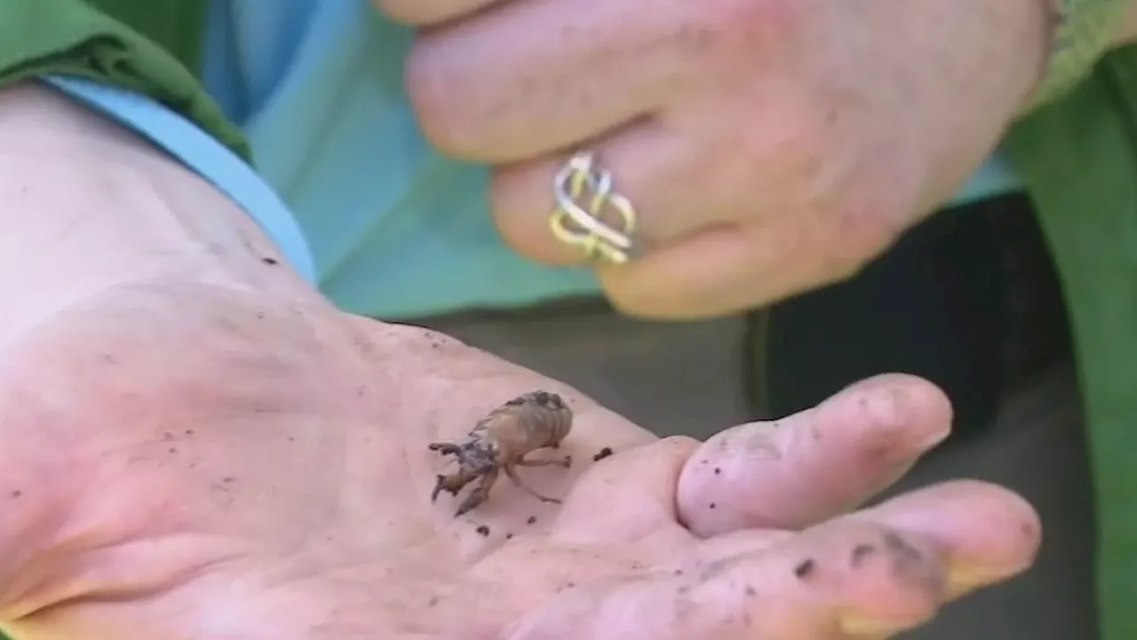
* **the insect body seen at (506, 446) max extent (cm):** 2.8
* **real length of the silver knot ring seen at (590, 211) (cm):** 2.0
* **measured depth of the silver knot ring seen at (590, 211) (cm):** 33.9
